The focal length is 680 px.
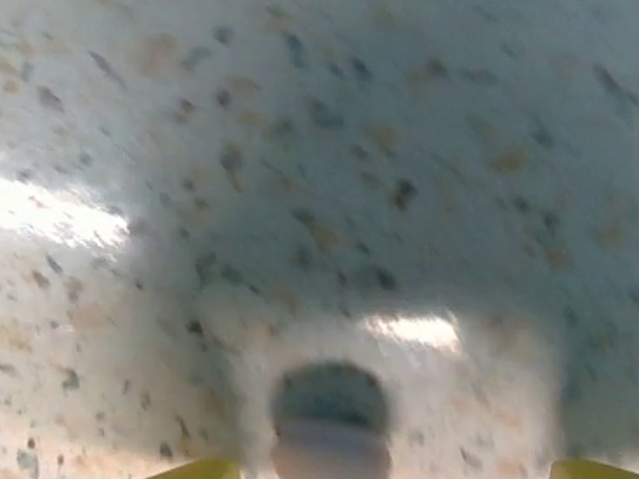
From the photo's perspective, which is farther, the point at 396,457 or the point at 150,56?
the point at 396,457

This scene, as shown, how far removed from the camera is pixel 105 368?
0.094 metres

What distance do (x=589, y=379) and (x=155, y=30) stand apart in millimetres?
69

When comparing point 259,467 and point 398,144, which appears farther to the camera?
point 259,467

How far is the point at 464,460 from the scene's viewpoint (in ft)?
0.319

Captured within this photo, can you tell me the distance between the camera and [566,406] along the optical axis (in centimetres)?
9.1

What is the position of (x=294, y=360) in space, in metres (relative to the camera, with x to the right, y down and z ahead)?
(-0.003, 0.016, 0.091)

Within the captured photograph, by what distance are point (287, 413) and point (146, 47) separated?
52 mm

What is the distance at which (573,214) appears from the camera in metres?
0.078

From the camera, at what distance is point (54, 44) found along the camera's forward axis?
0.245 ft

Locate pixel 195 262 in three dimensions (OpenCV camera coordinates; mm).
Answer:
(-15, 3, 86)

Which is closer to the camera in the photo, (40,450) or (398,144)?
(398,144)

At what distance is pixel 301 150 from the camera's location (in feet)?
0.255

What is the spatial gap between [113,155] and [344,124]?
2.7cm

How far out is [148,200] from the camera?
82 millimetres

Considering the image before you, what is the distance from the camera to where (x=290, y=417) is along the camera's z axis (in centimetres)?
9.6

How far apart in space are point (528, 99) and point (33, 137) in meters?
0.056
